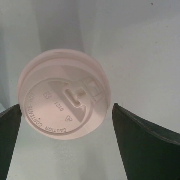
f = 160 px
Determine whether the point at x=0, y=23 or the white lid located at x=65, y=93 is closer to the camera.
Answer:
the white lid located at x=65, y=93
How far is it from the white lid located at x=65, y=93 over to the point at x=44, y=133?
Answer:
4.8 centimeters
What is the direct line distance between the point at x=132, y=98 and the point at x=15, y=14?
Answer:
20.8 centimeters
